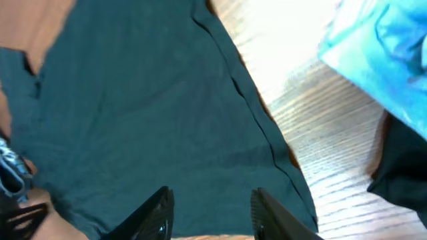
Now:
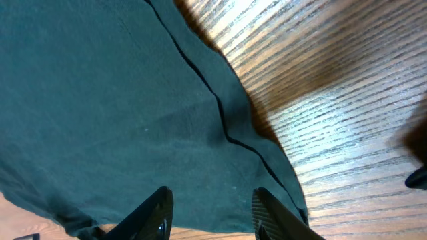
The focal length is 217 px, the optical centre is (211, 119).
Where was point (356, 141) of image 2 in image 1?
[343, 170]
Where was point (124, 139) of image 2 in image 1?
[200, 165]
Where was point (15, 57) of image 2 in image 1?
[142, 110]
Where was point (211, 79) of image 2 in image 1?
[268, 133]
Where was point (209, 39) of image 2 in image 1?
[270, 114]
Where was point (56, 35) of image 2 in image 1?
[180, 102]
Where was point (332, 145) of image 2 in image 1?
[331, 172]
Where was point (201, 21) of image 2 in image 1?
[268, 106]
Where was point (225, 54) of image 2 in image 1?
[278, 122]
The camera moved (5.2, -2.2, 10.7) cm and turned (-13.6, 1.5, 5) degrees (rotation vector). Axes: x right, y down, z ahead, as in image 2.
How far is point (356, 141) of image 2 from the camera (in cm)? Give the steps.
In image 1: (343, 170)
Lens distortion: small
With the camera's turn undone = (343, 170) rotated by (13.6, -1.5, -5) degrees = (334, 106)
Disparity in y = 106 − 141 = -35 px
Pixels from centre = 106 − 119 = -13 px
Depth = (focal length × move down − pixels from centre × move ahead) ÷ disparity = (217 × (-2.2) − (-13) × 10.7) ÷ (-35) = (-477.4 − (-139.1)) ÷ (-35) = -338.3 ÷ (-35) = 9.7 cm
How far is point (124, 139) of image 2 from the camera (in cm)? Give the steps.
In image 1: (200, 165)
Lens distortion: small
With the camera's turn undone = (200, 165) rotated by (13.6, -1.5, -5) degrees = (196, 114)
Disparity in x = 196 − 124 = 72 px
Pixels from centre = 196 − 211 = -15 px
Depth = (focal length × move right − pixels from centre × move ahead) ÷ disparity = (217 × 5.2 − (-15) × 10.7) ÷ 72 = (1128.4 − (-160.5)) ÷ 72 = 1288.9 ÷ 72 = 17.9 cm
